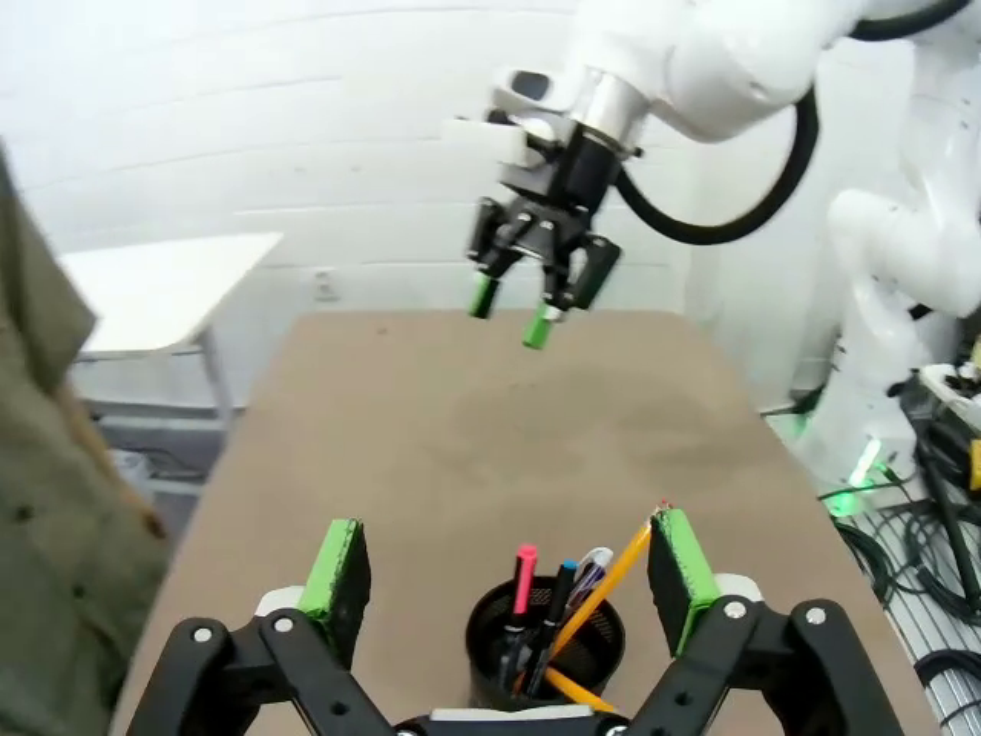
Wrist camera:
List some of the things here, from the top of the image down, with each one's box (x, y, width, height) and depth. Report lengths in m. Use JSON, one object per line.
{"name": "white table", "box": [60, 233, 222, 198], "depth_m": 0.849}
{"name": "yellow pencil", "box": [552, 521, 99, 137], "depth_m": 0.262}
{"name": "black marker", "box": [520, 561, 58, 137], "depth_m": 0.262}
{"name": "black mesh pen holder", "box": [466, 577, 159, 134], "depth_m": 0.286}

